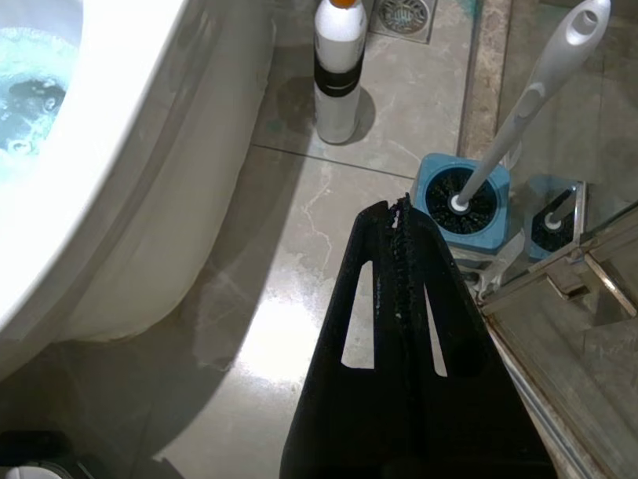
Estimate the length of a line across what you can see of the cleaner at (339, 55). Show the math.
Real size ≈ 5.6 cm
Edge pixels: (314, 54), (363, 56)
Size in the image = √((363 − 314)² + (56 − 54)²) = 49 px
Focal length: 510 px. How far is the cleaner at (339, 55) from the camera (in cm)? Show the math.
Depth = focal length × real size / size in the image = 510 × 5.6 / 49 = 58.3 cm
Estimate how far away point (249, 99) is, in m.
0.707
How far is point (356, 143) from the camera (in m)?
0.748
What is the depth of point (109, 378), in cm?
65.0
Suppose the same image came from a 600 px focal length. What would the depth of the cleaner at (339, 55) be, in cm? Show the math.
Depth = focal length × real size / size in the image = 600 × 5.6 / 49 = 68.6 cm
